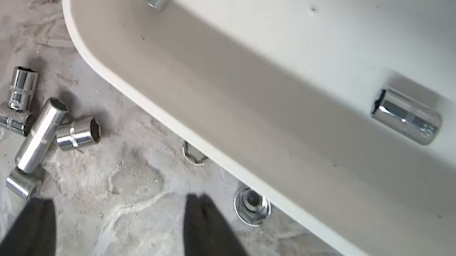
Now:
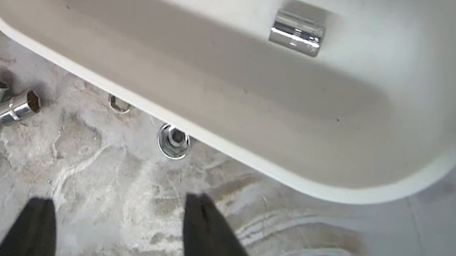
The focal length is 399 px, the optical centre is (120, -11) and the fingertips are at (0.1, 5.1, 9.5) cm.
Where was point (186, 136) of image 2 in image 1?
[263, 200]
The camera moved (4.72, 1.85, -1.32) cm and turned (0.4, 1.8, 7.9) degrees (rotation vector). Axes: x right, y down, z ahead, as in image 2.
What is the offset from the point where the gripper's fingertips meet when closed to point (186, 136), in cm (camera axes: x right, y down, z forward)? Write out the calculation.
Match in image 1: (263, 200)
Lens distortion: small
With the camera's turn undone = (263, 200) rotated by (-0.4, -1.8, -7.9) degrees = (277, 180)
Parallax in x = 277 - 186 = 91 px
Pixels from centre = 277 - 120 = 157 px
Depth = (focal length * move right - pixels from centre * move ahead) / parallax = (399 * 4.72 - 157 * (-1.32)) / 91 = (1883.28 - (-207.24)) / 91 = 2090.52 / 91 = 23.0 cm
Right of the camera ~ 3.8 cm
Down from the camera ~ 7.9 cm
From the fingertips = (right, down, depth) - fingertips = (3.8, 7.9, 23.0) - (0.1, 5.1, 9.5) = (3.7, 2.8, 13.5) cm
Between the fingers? no
